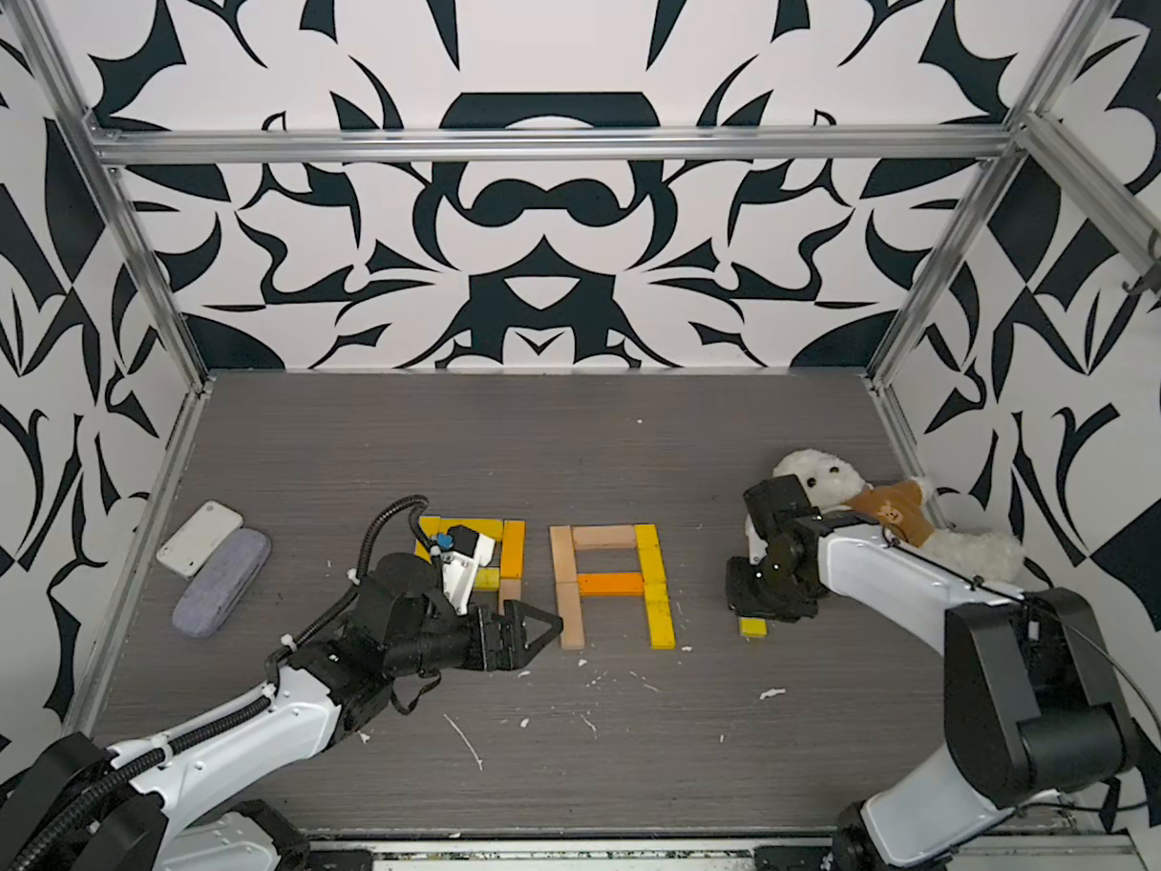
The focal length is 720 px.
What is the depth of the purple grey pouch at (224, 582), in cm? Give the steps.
Endpoints: (186, 635), (263, 530)
True span ≈ 16.3 cm
Apparent span = √((263 − 186)² + (635 − 530)²) = 130 px
Distance = focal length × true span / apparent span = 720 × 16.3 / 130 = 90.3 cm
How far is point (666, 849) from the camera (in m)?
0.79
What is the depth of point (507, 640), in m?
0.71
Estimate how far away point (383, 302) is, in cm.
117.0
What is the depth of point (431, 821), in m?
0.80
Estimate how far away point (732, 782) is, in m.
0.84
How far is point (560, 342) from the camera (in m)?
1.23
